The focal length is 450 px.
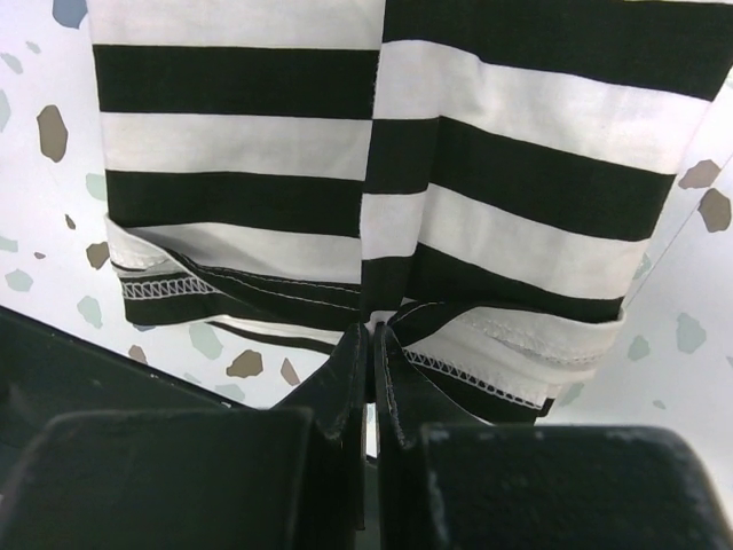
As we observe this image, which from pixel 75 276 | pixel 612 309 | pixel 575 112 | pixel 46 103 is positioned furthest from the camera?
pixel 75 276

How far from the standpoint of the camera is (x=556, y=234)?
5.06 inches

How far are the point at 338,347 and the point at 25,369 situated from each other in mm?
188

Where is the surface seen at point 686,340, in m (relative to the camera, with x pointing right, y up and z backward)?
(0.107, -0.020, -0.153)

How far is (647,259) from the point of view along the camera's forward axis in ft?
0.473

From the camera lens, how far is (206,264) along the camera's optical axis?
163 mm

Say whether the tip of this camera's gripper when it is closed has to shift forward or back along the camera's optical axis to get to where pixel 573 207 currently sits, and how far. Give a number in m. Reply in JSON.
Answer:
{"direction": "back", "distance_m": 0.025}

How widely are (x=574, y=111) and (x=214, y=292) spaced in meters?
0.133

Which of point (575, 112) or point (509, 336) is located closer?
point (575, 112)

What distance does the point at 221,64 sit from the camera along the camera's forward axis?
135mm

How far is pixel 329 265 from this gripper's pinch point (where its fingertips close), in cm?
3.0

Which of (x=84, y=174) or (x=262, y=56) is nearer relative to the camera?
(x=262, y=56)

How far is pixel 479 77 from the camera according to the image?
123 millimetres

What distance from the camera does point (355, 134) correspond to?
14.1cm

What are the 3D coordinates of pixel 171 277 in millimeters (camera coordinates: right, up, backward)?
(-75, 2, -164)

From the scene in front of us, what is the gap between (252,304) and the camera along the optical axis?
0.542 ft

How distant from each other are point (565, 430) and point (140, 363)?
21.2 cm

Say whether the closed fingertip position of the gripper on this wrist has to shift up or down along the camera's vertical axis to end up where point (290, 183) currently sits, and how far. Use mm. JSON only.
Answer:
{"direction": "up", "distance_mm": 50}

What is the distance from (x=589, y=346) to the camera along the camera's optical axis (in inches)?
5.49

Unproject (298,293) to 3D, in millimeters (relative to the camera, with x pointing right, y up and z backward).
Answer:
(-28, -4, -164)

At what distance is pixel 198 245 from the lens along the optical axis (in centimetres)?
16.0

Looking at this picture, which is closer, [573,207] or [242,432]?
[242,432]

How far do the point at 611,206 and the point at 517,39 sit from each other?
51 millimetres

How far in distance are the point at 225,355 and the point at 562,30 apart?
0.549ft

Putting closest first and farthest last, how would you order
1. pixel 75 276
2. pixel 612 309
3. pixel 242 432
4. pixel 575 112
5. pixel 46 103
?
pixel 242 432 < pixel 575 112 < pixel 612 309 < pixel 46 103 < pixel 75 276

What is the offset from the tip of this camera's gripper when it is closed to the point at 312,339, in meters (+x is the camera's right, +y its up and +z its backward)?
(-0.024, -0.005, -0.028)

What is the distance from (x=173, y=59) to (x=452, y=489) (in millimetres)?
148
